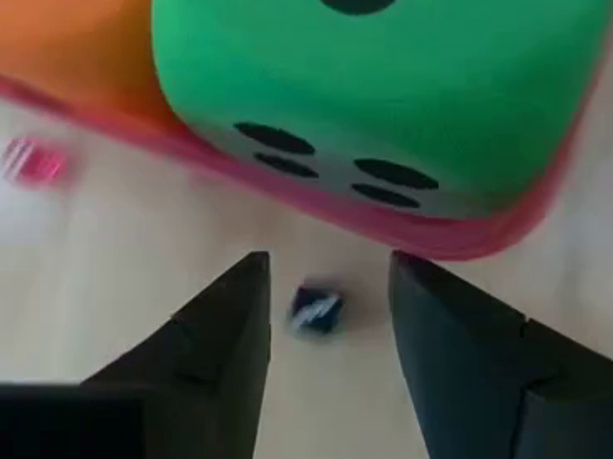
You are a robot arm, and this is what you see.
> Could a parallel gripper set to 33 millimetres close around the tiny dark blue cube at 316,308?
Yes.
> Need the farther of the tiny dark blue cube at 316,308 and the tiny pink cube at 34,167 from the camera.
The tiny pink cube.
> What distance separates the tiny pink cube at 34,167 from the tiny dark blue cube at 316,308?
117 millimetres.
